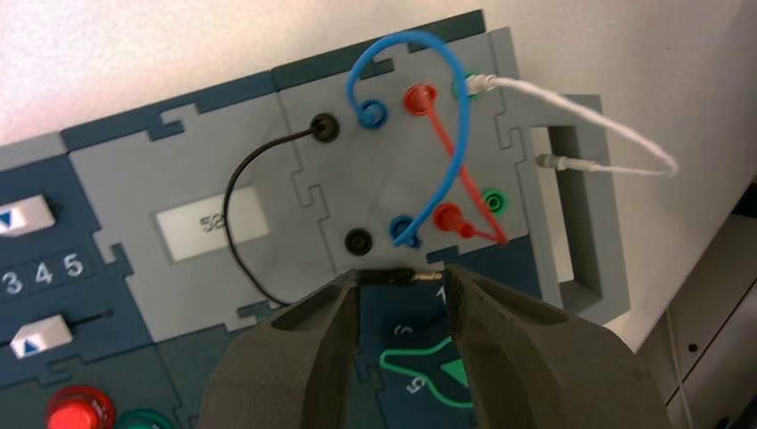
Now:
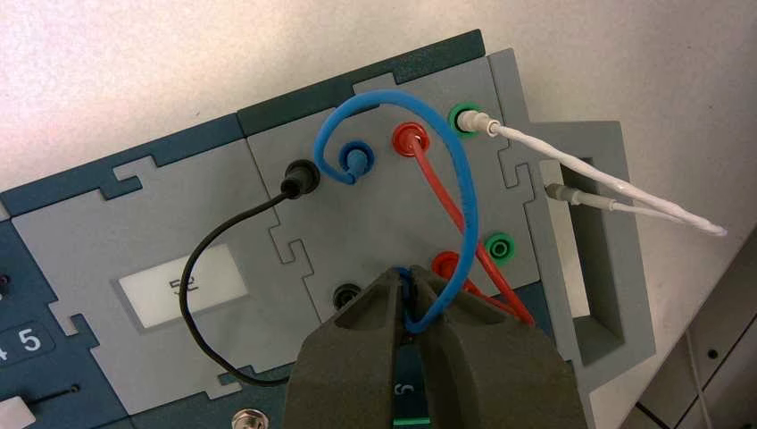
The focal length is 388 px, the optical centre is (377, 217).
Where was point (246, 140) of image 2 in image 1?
[278, 94]
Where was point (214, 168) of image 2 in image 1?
[249, 117]
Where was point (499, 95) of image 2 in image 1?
[497, 66]
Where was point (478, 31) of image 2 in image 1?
[480, 11]
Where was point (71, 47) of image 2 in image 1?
[117, 20]
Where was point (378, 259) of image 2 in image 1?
[386, 207]
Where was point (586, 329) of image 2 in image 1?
[570, 289]
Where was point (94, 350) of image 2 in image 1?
[128, 278]
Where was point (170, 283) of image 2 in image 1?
[201, 220]
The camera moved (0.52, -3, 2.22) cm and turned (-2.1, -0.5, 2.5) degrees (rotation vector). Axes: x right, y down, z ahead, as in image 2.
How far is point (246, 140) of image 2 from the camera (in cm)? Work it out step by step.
In image 1: (278, 94)
Lens distortion: small
With the camera's turn undone = (278, 94) rotated by (2.1, 0.5, -2.5) degrees = (275, 83)
Parallax in y = 83 - 140 = -57 px
Pixels from centre = 83 - 217 = -134 px
Depth = (focal length · move down - pixels from centre · move ahead) / parallax = (388 · (-3) - (-134) · 2.22) / (-57) = (-1164 - (-297.48)) / (-57) = -866.52 / (-57) = 15.2 cm
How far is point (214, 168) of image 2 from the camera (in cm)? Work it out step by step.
In image 1: (249, 117)
Lens distortion: small
With the camera's turn undone = (249, 117) rotated by (2.1, 0.5, -2.5) degrees = (247, 108)
Parallax in y = 108 - 168 = -60 px
Pixels from centre = 108 - 217 = -109 px
Depth = (focal length · move down - pixels from centre · move ahead) / parallax = (388 · (-3) - (-109) · 2.22) / (-60) = (-1164 - (-241.98)) / (-60) = -922.02 / (-60) = 15.4 cm
